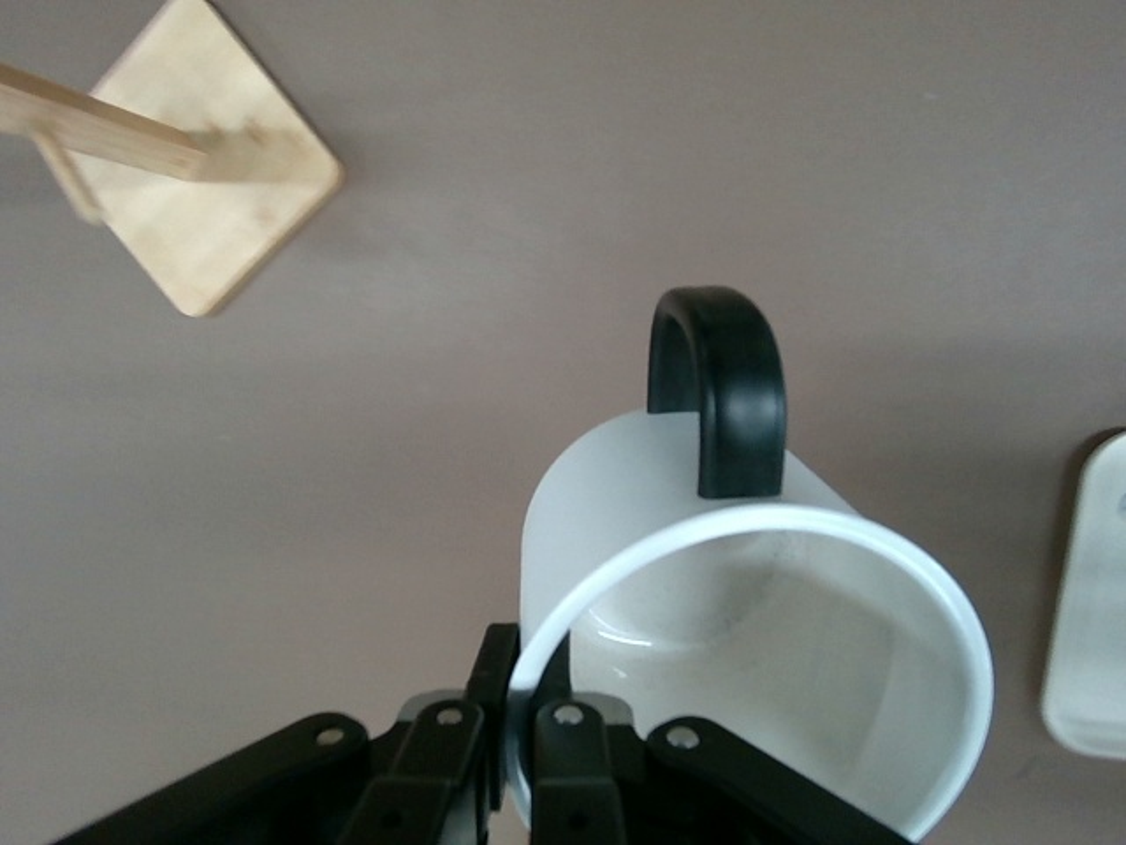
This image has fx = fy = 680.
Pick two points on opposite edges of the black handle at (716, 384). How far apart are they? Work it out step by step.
Physical size ~ 4.4 cm
Endpoints: (716, 287), (716, 499)
Size in the image = 499 - 287 = 212 px
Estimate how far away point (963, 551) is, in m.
0.453
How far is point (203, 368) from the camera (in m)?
0.510
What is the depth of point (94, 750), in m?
0.586
